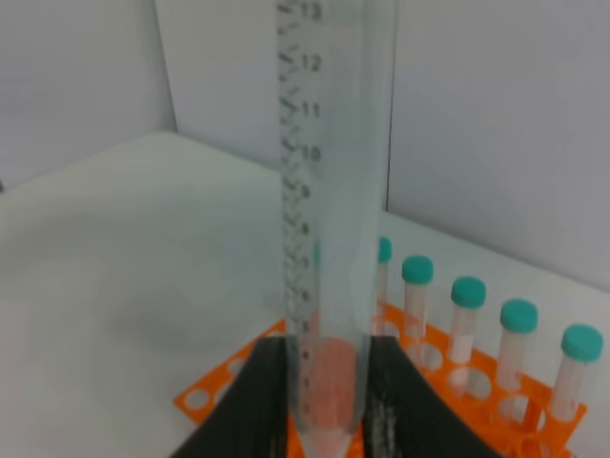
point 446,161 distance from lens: 597mm
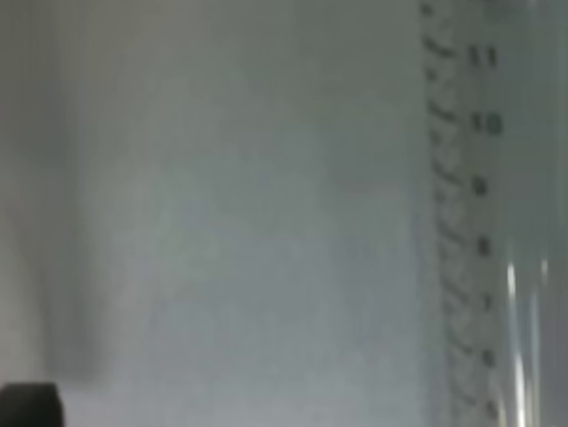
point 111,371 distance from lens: 139mm
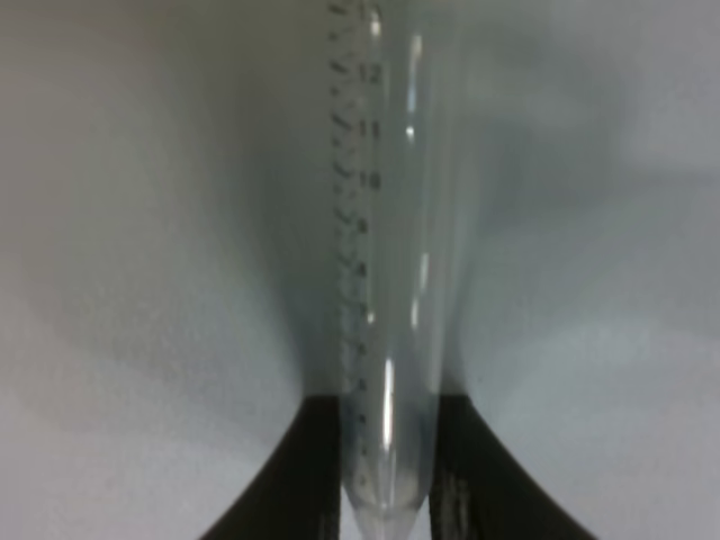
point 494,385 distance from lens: 114mm
